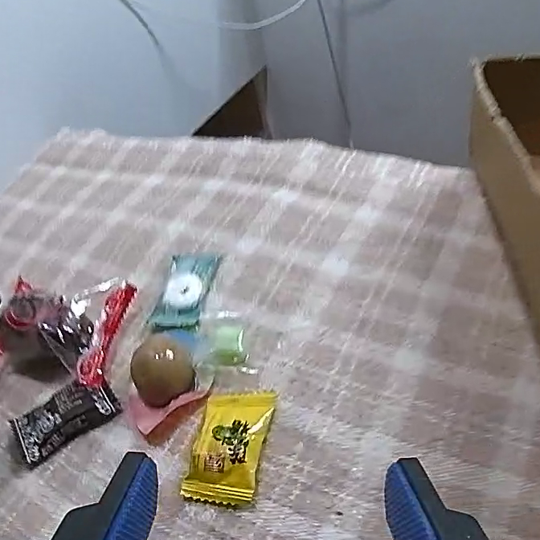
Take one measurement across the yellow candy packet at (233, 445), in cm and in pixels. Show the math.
Real size ≈ 2.4 cm
Edges: (195, 437), (260, 452)
Apparent size = √((260 - 195)² + (452 - 437)²) = 67 px
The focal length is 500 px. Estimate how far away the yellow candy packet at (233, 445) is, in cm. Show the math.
Distance = focal length × real size / apparent size = 500 × 2.4 / 67 = 17.9 cm
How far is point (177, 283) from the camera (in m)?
0.236
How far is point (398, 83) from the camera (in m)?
0.607
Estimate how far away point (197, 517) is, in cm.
17.0
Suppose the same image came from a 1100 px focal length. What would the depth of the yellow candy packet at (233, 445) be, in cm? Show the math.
Distance = focal length × real size / apparent size = 1100 × 2.4 / 67 = 39.4 cm
